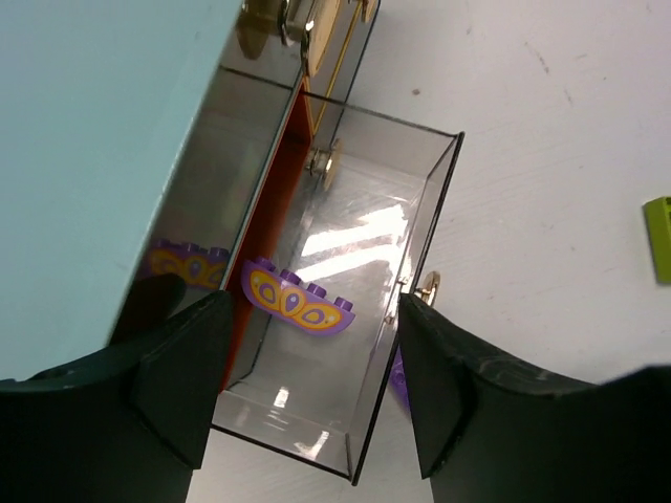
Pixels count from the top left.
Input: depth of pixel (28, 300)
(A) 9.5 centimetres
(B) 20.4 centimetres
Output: A
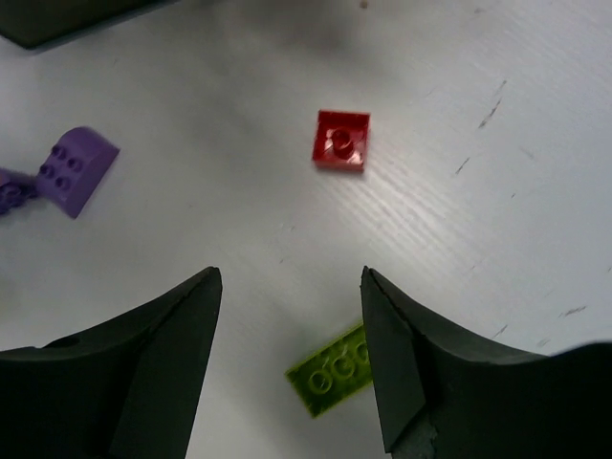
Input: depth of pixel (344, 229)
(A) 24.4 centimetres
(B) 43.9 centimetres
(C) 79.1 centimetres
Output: A
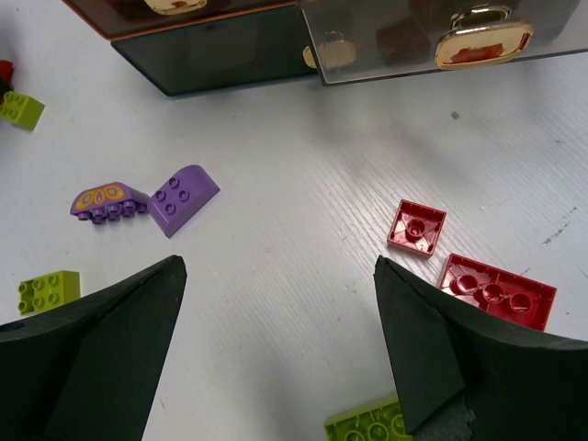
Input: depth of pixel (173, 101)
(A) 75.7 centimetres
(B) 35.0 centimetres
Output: B
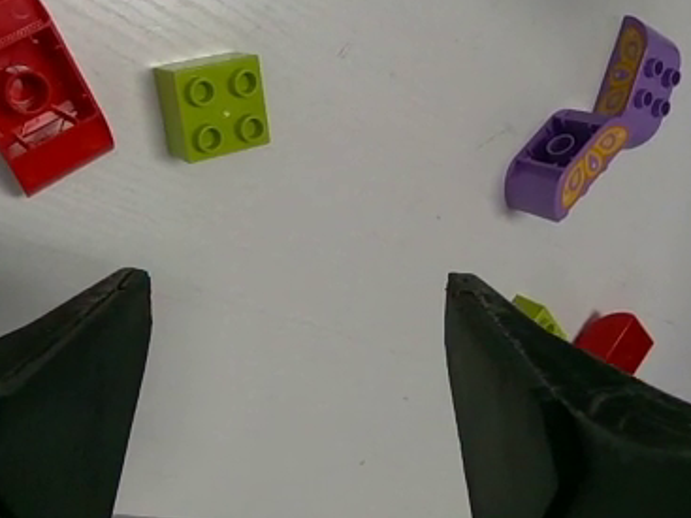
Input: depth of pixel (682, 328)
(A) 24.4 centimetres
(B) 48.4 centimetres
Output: B
